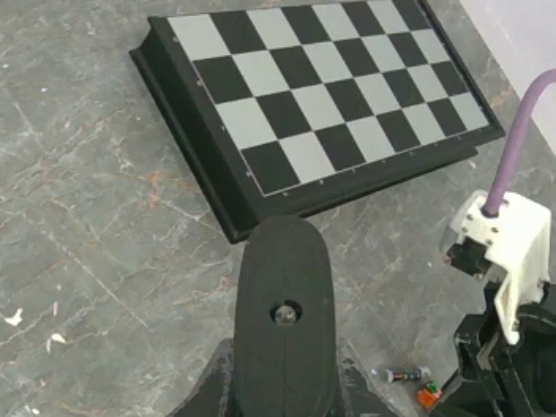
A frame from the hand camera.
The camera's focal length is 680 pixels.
Operator: Estimate depth: the spot at pixel [313, 18].
Robot: 22 inches.
Operator: Tell me how far into the scene the spot at pixel [136, 201] sits, measured from the camera.
Robot: 17 inches.
Operator: How far from the camera would you say the spot at pixel [89, 395] is?
Robot: 15 inches.
Operator: Please tell me the depth of the spot at pixel [310, 304] as seen from the camera.
Robot: 4 inches.
Operator: Estimate how far from the lens the spot at pixel [308, 2] is.
Robot: 25 inches.
Operator: Depth reading at the spot at pixel [479, 392]?
Robot: 16 inches.
Operator: Any idea how far the spot at pixel [136, 201] is from the spot at pixel [89, 395]?
Robot: 5 inches.
